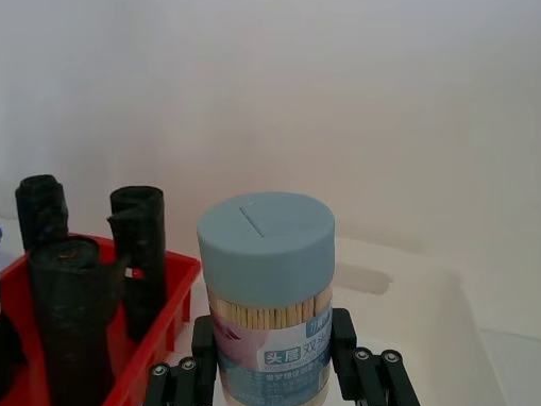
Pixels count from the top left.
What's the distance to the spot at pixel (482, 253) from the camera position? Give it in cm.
It's roughly 47.8 cm from the lens.
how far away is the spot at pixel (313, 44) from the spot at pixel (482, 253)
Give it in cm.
Just about 30.0 cm.
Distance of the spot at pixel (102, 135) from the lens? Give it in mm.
About 522 mm.
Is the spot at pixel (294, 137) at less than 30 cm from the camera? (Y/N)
N.
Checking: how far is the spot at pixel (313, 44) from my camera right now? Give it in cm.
Roughly 42.8 cm from the viewpoint.
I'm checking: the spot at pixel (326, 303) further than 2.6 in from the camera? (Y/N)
Y.
